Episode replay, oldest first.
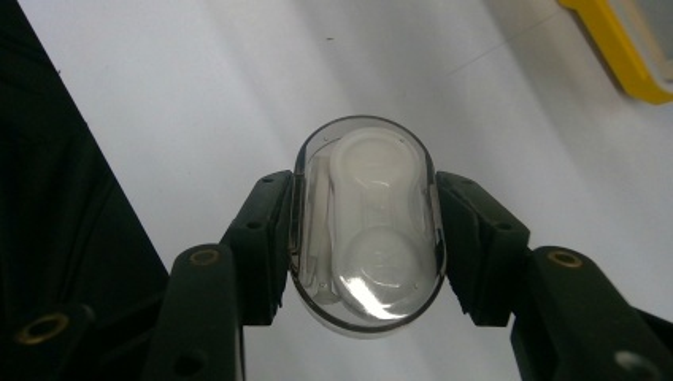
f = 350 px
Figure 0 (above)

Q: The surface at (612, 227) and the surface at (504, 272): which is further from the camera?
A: The surface at (612, 227)
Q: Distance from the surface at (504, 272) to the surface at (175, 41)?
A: 22.4 centimetres
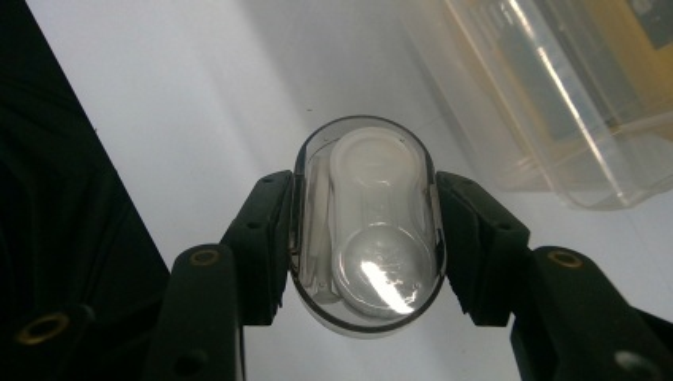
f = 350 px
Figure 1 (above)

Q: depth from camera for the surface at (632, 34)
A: 16.9 centimetres
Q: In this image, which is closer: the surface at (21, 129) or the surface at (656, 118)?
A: The surface at (656, 118)
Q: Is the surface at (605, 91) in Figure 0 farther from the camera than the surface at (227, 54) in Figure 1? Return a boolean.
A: False
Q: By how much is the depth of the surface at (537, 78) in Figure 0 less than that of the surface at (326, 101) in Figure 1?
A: 6.9 centimetres
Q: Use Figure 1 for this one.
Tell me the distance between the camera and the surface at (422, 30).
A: 28.5 centimetres
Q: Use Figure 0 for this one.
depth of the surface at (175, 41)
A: 21.3 centimetres
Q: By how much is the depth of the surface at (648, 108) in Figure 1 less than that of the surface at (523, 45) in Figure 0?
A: 3.7 centimetres
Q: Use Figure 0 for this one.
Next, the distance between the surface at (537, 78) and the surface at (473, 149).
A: 5.9 centimetres
